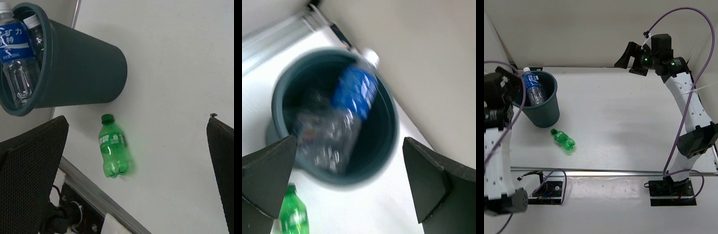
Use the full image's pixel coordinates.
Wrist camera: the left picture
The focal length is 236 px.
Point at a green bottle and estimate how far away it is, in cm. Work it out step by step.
Position in the image: (113, 153)
Opposite edges: (109, 114), (118, 174)
Span in pixels = √((118 − 109)² + (174 − 114)²) = 61 px
Real span ≈ 15.7 cm
Depth = focal length × real span / span in pixels = 236 × 15.7 / 61 = 60.7 cm
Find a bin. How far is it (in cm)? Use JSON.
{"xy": [81, 66], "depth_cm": 47.9}
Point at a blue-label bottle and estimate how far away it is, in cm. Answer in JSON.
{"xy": [11, 45], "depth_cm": 46.3}
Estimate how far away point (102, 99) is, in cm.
59.7
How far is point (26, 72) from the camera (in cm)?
47.0
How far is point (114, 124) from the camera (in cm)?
62.3
